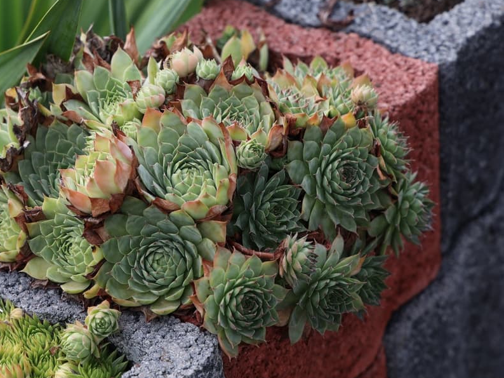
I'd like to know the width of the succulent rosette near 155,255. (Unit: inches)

Somewhere near 2.9 inches.

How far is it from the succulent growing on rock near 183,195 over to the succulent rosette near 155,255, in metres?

roughly 0.040 metres

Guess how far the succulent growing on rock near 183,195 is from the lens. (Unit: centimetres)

About 64.7 centimetres.

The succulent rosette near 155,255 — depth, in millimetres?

I'd estimate 649 millimetres.

